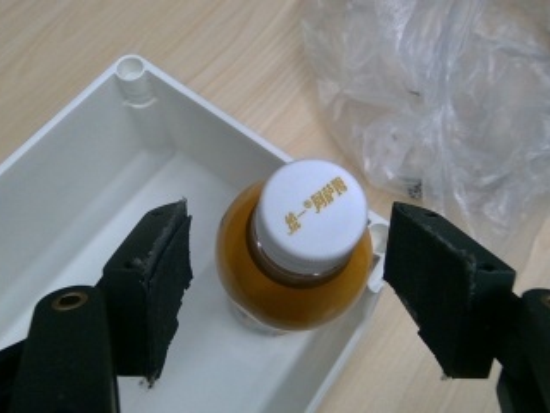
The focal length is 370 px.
Taking x to grow rightward, would the offset dx = x_centre - x_object for the tray at (141, 148) be negative or positive?
=> positive
If the robot was trying to centre the tray at (141, 148), did its aim overshoot to the right?
=> yes
